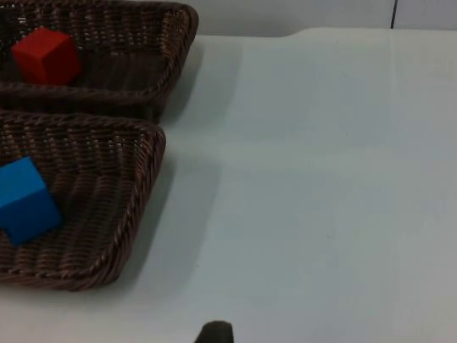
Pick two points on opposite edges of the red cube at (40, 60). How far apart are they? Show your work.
Real span ≈ 6.9 cm
Opposite edges: (20, 70), (74, 46)
Apparent span = √((74 − 20)² + (70 − 46)²) = 59 px
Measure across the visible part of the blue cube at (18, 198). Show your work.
Real span ≈ 6.8 cm
Opposite edges: (2, 167), (37, 235)
Apparent span = √((37 − 2)² + (235 − 167)²) = 76 px
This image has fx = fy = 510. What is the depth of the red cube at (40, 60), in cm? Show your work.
Depth = focal length × real span / apparent span = 510 × 6.9 / 59 = 59.6 cm
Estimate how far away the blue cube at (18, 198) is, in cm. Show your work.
Depth = focal length × real span / apparent span = 510 × 6.8 / 76 = 45.6 cm
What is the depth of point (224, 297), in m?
0.45
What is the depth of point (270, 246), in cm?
48.4
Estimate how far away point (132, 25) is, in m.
0.66
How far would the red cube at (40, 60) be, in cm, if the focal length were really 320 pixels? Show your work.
Depth = focal length × real span / apparent span = 320 × 6.9 / 59 = 37.4 cm
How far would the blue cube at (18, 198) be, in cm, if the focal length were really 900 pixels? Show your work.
Depth = focal length × real span / apparent span = 900 × 6.8 / 76 = 80.5 cm
